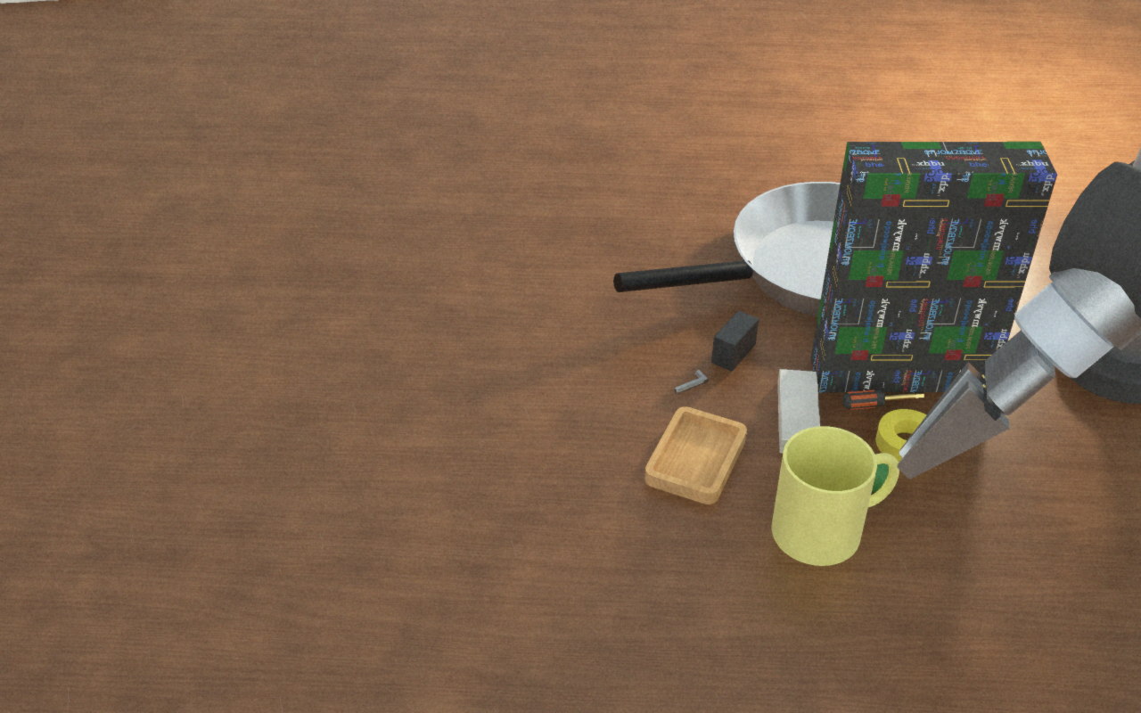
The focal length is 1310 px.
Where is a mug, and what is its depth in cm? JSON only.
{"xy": [822, 513], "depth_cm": 120.4}
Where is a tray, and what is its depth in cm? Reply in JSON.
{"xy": [695, 454], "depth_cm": 135.7}
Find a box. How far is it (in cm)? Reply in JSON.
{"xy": [926, 260], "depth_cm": 131.2}
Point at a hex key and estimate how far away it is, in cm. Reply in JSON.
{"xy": [692, 383], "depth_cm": 143.3}
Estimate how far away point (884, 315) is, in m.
1.360
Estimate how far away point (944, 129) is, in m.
1.834
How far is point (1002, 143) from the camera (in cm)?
128.4
